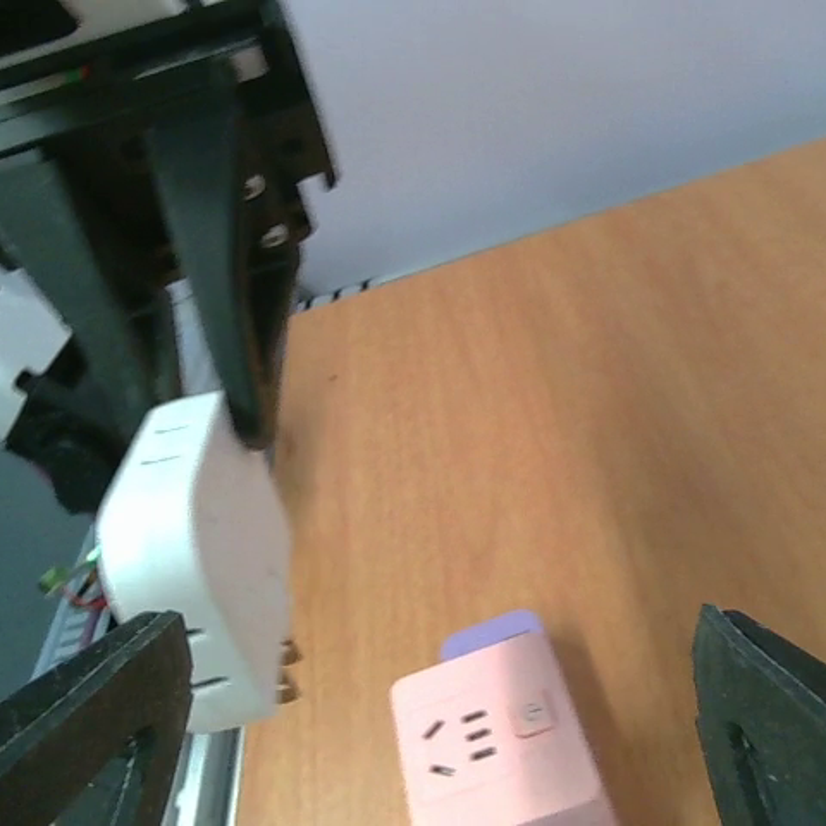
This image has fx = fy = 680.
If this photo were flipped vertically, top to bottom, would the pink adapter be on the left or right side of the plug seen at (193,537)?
right
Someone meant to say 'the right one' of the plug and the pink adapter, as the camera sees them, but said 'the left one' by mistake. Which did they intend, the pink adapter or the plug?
the pink adapter
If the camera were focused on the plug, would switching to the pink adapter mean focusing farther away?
yes
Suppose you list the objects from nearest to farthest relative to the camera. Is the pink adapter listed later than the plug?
yes
